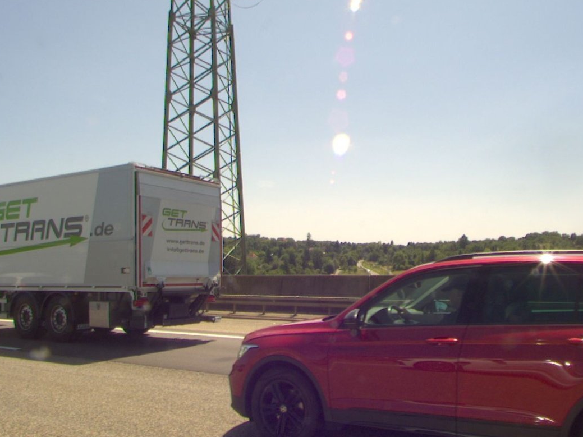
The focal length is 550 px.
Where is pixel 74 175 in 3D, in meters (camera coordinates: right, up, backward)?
(-4.73, 0.87, -12.41)

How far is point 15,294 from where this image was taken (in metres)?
14.7

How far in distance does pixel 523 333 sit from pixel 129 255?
28.2ft

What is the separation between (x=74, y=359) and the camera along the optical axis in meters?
9.89

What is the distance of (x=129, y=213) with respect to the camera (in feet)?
35.9

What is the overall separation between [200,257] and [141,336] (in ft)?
8.66

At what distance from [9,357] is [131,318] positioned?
2.35 m

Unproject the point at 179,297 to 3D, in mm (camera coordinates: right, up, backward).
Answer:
(-2568, -1752, -12714)

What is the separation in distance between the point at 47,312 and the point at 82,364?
4064 millimetres

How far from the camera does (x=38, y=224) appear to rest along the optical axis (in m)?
13.0

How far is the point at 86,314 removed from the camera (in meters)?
12.5

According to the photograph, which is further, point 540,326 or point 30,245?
point 30,245

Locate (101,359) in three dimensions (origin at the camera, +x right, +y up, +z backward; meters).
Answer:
(-3.38, -2.44, -9.83)

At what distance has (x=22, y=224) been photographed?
44.1 ft

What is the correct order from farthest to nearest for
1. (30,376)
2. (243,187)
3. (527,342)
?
(243,187), (30,376), (527,342)

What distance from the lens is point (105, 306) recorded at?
11.8 m

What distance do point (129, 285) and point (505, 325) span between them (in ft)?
29.0

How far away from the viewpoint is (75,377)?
817 centimetres

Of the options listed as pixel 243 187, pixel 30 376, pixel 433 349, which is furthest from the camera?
pixel 243 187

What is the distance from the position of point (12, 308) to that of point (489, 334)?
1535cm

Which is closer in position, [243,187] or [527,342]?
[527,342]

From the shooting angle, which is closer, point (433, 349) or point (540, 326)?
point (540, 326)

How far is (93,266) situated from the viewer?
467 inches
